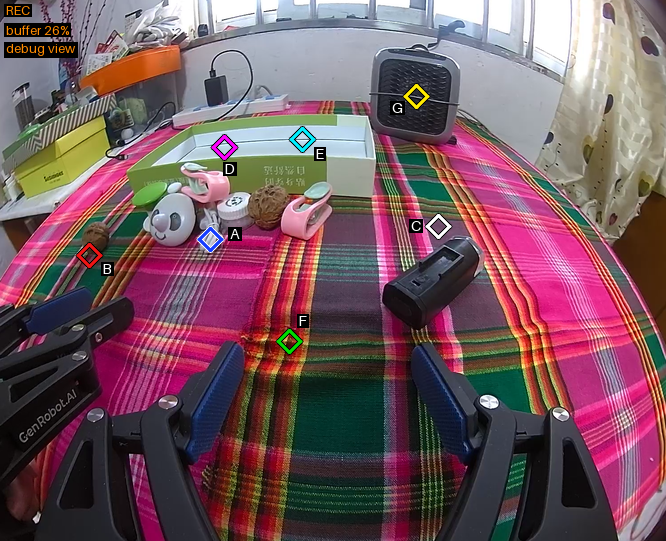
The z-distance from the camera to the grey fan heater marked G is 11.3 in.
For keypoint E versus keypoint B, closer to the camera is keypoint B.
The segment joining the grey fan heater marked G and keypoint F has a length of 12.9 in.
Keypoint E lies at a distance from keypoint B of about 10.9 in.
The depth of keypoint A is 6.5 in.
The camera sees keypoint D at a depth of 12.3 in.
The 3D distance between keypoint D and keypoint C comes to 11.0 in.
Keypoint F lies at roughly 5.0 in from the camera.
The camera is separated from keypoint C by 7.7 in.
